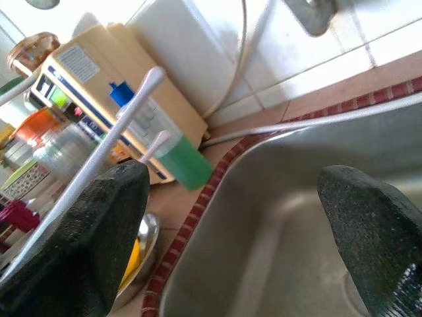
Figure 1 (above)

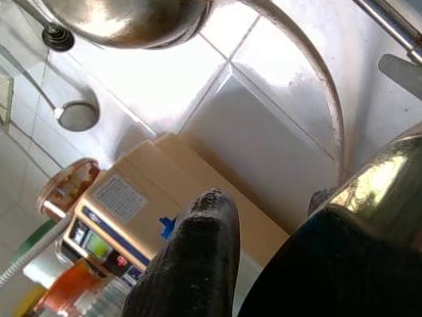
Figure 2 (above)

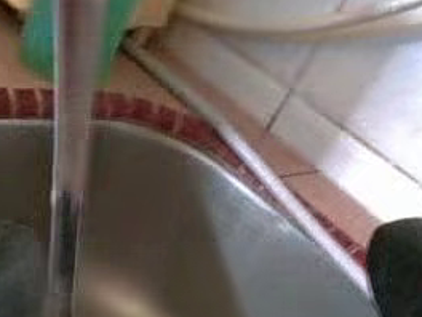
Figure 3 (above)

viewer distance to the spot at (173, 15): 55 centimeters
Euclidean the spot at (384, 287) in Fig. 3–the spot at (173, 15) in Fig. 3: 48 centimeters
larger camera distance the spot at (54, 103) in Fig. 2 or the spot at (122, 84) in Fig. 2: the spot at (54, 103) in Fig. 2
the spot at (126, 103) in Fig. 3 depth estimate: 43 centimeters
